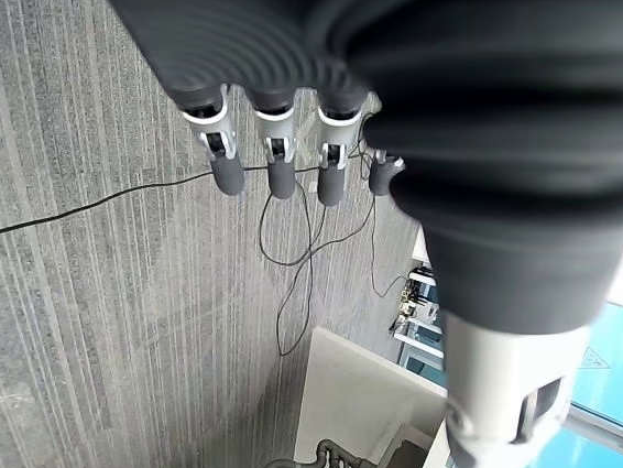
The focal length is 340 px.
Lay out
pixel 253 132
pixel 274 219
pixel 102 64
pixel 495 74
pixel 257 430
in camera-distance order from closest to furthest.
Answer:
pixel 495 74
pixel 102 64
pixel 253 132
pixel 274 219
pixel 257 430

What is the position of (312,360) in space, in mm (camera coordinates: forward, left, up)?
(1704, -3, -645)

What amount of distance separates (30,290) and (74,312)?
3.83 inches

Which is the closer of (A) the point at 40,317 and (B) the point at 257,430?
(A) the point at 40,317

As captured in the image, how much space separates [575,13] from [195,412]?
128.7 centimetres

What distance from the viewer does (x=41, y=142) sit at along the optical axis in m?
0.614

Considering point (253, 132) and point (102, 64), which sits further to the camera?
point (253, 132)

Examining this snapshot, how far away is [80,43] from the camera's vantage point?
617mm

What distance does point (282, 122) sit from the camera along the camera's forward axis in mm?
196

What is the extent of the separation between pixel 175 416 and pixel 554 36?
4.056 feet

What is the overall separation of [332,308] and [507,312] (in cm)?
160.8

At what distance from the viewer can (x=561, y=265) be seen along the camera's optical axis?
0.269ft

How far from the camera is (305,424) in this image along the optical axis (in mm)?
1861

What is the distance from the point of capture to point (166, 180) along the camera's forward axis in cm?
80.5

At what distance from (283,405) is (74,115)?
140.7 centimetres

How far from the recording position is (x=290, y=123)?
0.658 feet

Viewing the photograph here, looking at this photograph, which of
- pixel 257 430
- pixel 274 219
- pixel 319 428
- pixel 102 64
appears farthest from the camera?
pixel 319 428

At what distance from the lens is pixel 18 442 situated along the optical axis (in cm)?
71.2

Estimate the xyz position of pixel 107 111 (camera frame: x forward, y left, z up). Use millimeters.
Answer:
(676, 369, 219)

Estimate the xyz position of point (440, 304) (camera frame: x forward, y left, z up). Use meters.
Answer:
(0.159, -0.062, -0.034)

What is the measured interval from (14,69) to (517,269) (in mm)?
732

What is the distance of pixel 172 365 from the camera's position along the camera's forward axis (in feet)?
3.192

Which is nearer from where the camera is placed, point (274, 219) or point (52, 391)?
point (52, 391)
